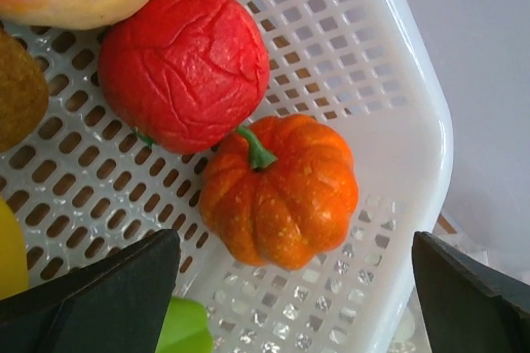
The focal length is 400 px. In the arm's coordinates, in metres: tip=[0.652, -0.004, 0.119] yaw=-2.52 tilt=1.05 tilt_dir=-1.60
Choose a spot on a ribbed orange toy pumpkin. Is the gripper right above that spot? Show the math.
Ribbed orange toy pumpkin: at (279, 194)
Where the gripper would land: (211, 220)
Gap right in the image ≈ 0.020 m
Gap up in the image ≈ 0.013 m
Image right, in the arm's axes = (cos(yaw), sin(yaw)) = (cos(-2.52), sin(-2.52)) = (-0.813, -0.582)
Image up, in the arm's axes = (-sin(yaw), cos(yaw)) = (0.582, -0.813)
Move = gap right · image right + gap up · image up = 0.020 · (-0.813, -0.582) + 0.013 · (0.582, -0.813) = (-0.009, -0.022) m
New position = tip + move = (0.652, -0.004) + (-0.009, -0.022) = (0.643, -0.026) m
Distance to move = √((-0.009)² + (-0.022)²) = 0.024 m
Lined up (within 0.02 m)? 0.024 ≥ 0.02, so no
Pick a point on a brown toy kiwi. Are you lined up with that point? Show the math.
Brown toy kiwi: at (14, 86)
Where the gripper would land: (211, 220)
Gap right in the image ≈ -0.075 m
Gap up in the image ≈ 0.053 m
Image right, in the arm's axes = (cos(yaw), sin(yaw)) = (cos(-2.52), sin(-2.52)) = (-0.813, -0.582)
Image up, in the arm's axes = (-sin(yaw), cos(yaw)) = (0.582, -0.813)
Move = gap right · image right + gap up · image up = -0.075 · (-0.813, -0.582) + 0.053 · (0.582, -0.813) = (0.092, 0.001) m
New position = tip + move = (0.652, -0.004) + (0.092, 0.001) = (0.744, -0.003) m
Distance to move = √(0.092² + 0.001²) = 0.092 m
Lined up (within 0.02 m)? 0.092 ≥ 0.02, so no
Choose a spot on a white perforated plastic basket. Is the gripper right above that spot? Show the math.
White perforated plastic basket: at (302, 336)
Where the gripper would land: (211, 220)
Gap right in the image ≈ 0.034 m
Gap up in the image ≈ -0.060 m
Image right, in the arm's axes = (cos(yaw), sin(yaw)) = (cos(-2.52), sin(-2.52)) = (-0.813, -0.582)
Image up, in the arm's axes = (-sin(yaw), cos(yaw)) = (0.582, -0.813)
Move = gap right · image right + gap up · image up = 0.034 · (-0.813, -0.582) + (-0.060) · (0.582, -0.813) = (-0.063, 0.029) m
New position = tip + move = (0.652, -0.004) + (-0.063, 0.029) = (0.589, 0.025) m
Distance to move = √((-0.063)² + 0.029²) = 0.069 m
Lined up (within 0.02 m)? 0.069 ≥ 0.02, so no
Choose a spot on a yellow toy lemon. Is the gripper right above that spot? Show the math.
Yellow toy lemon: at (5, 279)
Where the gripper would land: (211, 220)
Gap right in the image ≈ -0.080 m
Gap up in the image ≈ -0.004 m
Image right, in the arm's axes = (cos(yaw), sin(yaw)) = (cos(-2.52), sin(-2.52)) = (-0.813, -0.582)
Image up, in the arm's axes = (-sin(yaw), cos(yaw)) = (0.582, -0.813)
Move = gap right · image right + gap up · image up = -0.080 · (-0.813, -0.582) + (-0.004) · (0.582, -0.813) = (0.063, 0.050) m
New position = tip + move = (0.652, -0.004) + (0.063, 0.050) = (0.715, 0.046) m
Distance to move = √(0.063² + 0.050²) = 0.080 m
Lined up (within 0.02 m)? 0.080 ≥ 0.02, so no
